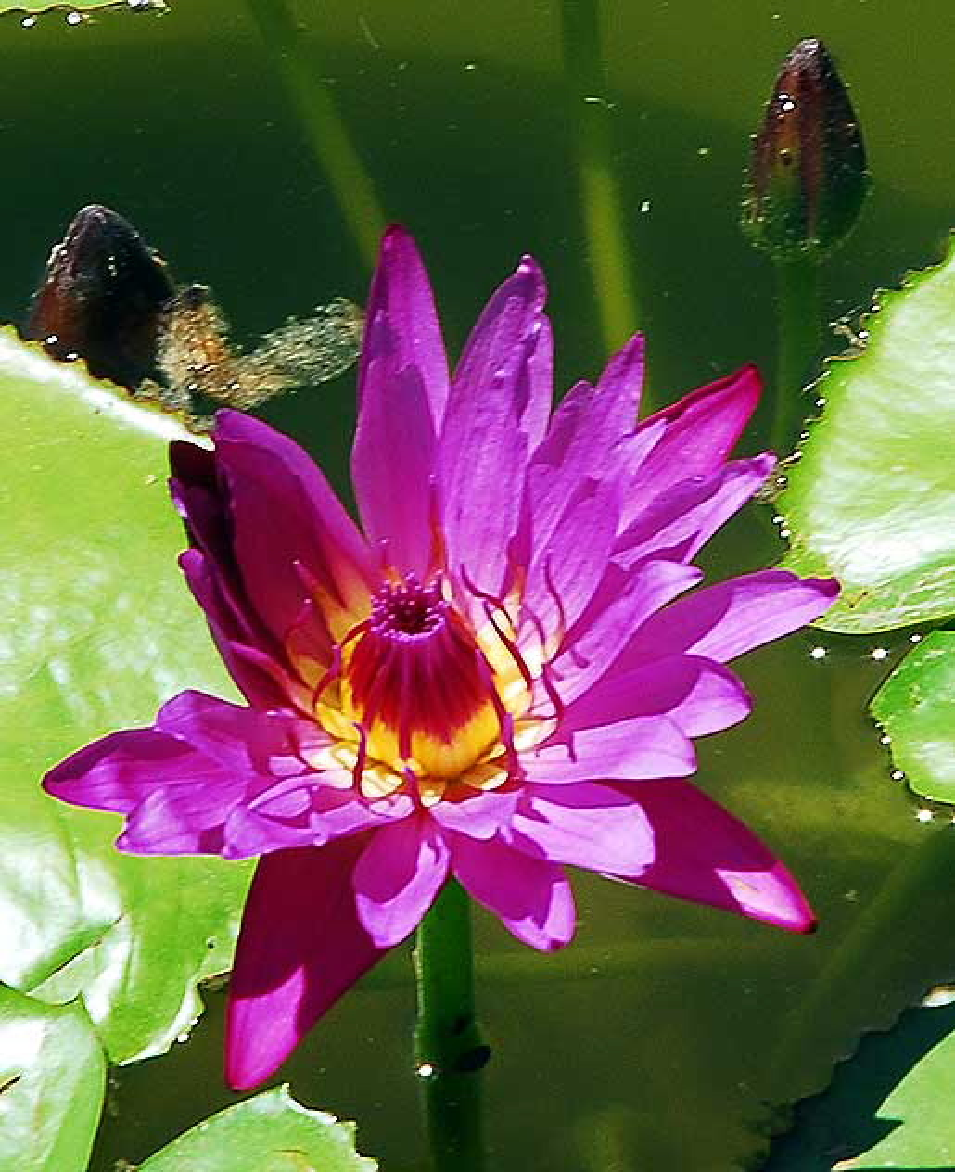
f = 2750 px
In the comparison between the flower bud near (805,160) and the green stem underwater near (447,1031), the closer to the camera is the green stem underwater.
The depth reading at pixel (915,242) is 81.6 cm.
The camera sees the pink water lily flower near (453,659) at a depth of 49.4 cm.
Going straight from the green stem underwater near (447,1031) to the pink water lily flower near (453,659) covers 9.1 cm.
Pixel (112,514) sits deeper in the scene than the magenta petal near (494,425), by 8.6 cm.
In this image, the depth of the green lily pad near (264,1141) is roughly 48.9 cm.
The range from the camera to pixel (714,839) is 47.6 cm.
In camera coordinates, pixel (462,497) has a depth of 51.4 cm.
